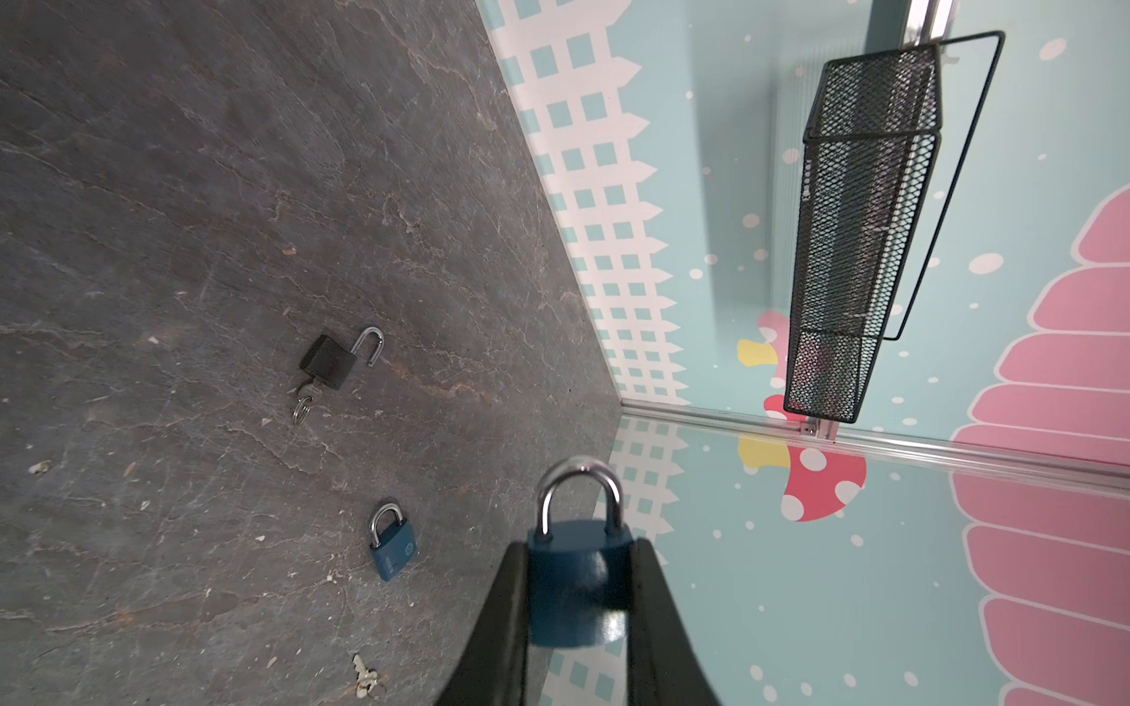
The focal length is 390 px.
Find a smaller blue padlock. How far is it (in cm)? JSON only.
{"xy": [394, 542], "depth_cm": 36.0}
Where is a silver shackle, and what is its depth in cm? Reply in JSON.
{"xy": [582, 464], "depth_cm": 8.9}
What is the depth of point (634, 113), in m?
0.506
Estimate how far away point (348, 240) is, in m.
0.319
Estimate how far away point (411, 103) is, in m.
0.364
